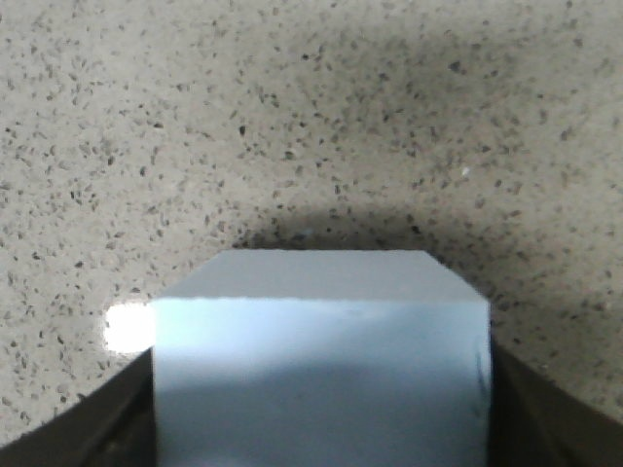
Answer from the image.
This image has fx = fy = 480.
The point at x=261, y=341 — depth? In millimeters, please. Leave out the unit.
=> 82
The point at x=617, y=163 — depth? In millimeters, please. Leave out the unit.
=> 143
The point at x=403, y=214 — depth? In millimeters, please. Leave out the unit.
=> 145
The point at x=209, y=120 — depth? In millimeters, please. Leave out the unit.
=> 148
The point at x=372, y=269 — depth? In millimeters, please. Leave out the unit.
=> 108
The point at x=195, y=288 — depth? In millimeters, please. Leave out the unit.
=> 89
